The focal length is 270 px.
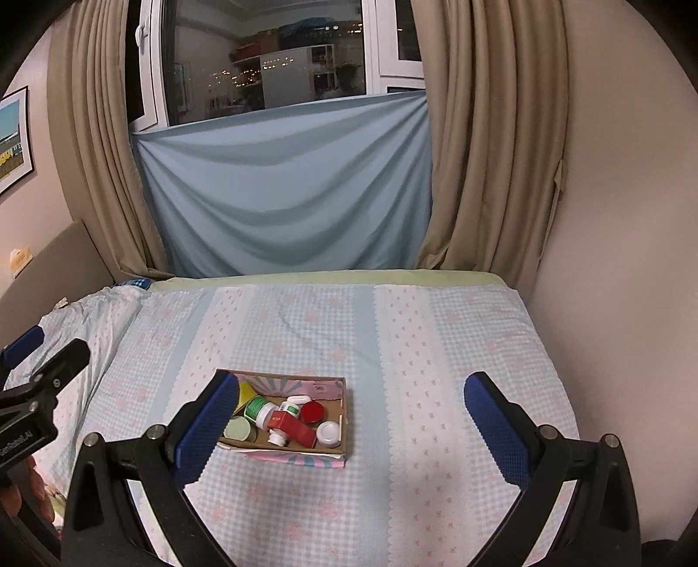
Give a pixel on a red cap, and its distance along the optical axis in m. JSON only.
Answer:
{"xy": [312, 411], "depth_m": 0.554}

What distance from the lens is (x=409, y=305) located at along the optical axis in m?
0.826

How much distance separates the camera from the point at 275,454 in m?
0.466

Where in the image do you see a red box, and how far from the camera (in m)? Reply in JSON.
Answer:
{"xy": [294, 430], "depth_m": 0.488}

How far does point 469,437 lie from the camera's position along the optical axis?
509 mm

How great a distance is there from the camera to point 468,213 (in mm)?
790

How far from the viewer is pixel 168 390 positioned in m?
0.620

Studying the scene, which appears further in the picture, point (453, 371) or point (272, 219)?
point (272, 219)

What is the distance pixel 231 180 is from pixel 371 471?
110.1 cm

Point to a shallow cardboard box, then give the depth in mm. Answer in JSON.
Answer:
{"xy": [344, 419], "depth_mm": 488}

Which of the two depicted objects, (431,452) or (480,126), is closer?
(431,452)

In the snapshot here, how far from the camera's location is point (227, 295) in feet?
2.998

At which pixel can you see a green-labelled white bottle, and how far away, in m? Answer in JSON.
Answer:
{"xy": [260, 410], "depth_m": 0.532}

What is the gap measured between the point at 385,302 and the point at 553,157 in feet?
2.531

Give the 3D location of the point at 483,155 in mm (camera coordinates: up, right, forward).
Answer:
(428, 399, 650)

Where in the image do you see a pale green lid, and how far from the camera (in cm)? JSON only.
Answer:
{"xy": [238, 428], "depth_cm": 51.3}

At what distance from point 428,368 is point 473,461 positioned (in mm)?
275

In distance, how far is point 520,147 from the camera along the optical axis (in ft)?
2.095

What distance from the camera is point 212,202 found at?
1.003 m

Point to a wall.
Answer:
[611, 262]

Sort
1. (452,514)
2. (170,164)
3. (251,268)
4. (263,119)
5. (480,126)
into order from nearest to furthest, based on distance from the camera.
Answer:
1. (452,514)
2. (480,126)
3. (263,119)
4. (170,164)
5. (251,268)

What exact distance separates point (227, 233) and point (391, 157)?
2.571 feet

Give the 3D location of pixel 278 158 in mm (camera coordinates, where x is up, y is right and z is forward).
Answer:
(531, -275, 897)
